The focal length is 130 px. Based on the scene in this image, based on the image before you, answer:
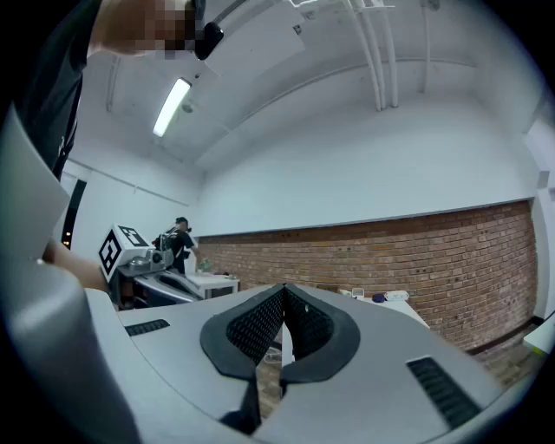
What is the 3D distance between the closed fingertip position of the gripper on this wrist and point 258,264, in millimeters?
1616

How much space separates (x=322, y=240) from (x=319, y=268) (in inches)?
10.76

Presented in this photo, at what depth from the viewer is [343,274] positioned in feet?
3.49

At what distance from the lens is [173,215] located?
2.50 metres

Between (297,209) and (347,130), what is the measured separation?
1.11m

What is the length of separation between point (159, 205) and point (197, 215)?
0.88 metres

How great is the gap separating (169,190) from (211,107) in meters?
2.04

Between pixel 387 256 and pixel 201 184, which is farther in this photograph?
pixel 201 184

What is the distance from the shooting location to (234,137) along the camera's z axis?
2136 millimetres

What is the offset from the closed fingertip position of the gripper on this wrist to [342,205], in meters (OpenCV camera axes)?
(0.563, -0.181, 0.997)

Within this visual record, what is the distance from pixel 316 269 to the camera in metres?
1.21

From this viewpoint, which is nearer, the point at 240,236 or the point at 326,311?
the point at 326,311

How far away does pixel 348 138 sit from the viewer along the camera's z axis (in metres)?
1.22

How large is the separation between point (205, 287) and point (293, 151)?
6.621 ft

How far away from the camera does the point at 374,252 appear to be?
97.2 centimetres

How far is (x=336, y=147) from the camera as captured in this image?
4.184 feet

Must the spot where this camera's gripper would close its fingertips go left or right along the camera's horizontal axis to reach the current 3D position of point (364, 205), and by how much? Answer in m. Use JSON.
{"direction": "right", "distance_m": 0.719}

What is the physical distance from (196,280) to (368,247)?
194.2cm

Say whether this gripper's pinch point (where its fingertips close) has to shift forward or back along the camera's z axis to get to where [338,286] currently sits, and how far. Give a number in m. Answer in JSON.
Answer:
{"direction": "forward", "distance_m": 0.864}

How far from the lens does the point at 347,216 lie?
1.06 metres

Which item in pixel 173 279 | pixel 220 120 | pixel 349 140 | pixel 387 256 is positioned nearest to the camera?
pixel 173 279

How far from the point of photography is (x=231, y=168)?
242.2 cm

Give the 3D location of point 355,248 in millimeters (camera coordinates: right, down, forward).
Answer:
(673, 253, 1068)

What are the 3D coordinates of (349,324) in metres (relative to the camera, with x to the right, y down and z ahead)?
(0.036, 0.055, 0.053)

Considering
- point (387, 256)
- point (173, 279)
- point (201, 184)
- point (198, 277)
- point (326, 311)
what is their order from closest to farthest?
point (326, 311)
point (173, 279)
point (387, 256)
point (198, 277)
point (201, 184)

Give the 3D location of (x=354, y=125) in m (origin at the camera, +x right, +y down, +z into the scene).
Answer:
(0.855, -1.106, 1.212)

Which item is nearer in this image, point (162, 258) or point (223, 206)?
point (162, 258)
